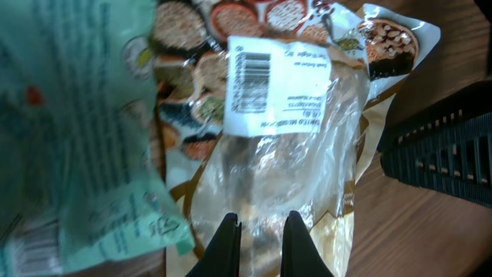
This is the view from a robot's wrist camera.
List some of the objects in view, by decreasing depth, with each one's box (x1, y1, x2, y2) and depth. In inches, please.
- black plastic basket: [378, 81, 492, 208], 4.9 in
- clear plastic food bag: [184, 47, 369, 276], 4.7 in

